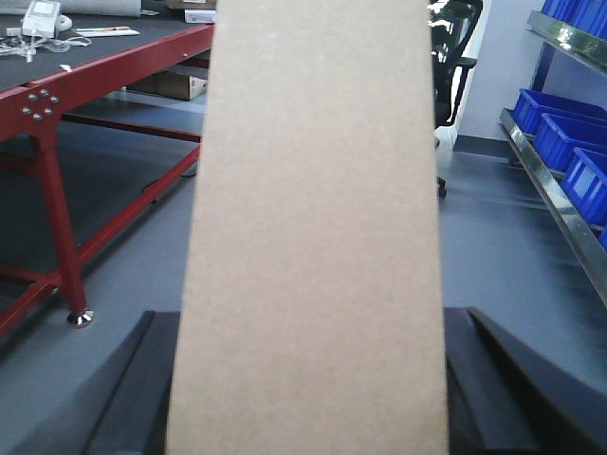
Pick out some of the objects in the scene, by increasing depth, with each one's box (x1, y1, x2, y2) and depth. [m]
1. red metal workbench: [0, 25, 213, 337], 1.136 m
2. blue plastic bin: [561, 148, 607, 226], 1.759 m
3. blue plastic bin: [534, 114, 607, 172], 2.066 m
4. blue plastic bin: [512, 88, 607, 135], 2.454 m

